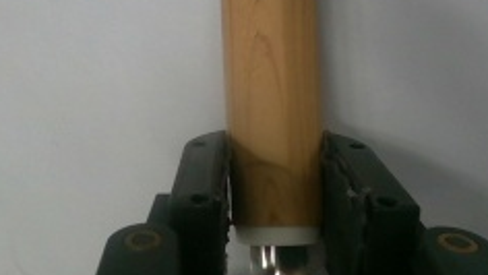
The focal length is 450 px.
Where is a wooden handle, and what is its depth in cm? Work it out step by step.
Location: (269, 27)
Endpoints: (225, 75), (316, 70)
Span in the image = √((316 - 225)² + (75 - 70)²) = 91 px
Actual span ≈ 1.9 cm
Distance from the camera = focal length · actual span / span in the image = 450 · 1.9 / 91 = 9.4 cm
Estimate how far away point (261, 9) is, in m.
0.093
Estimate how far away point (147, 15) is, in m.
0.129
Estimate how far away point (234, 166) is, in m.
0.096
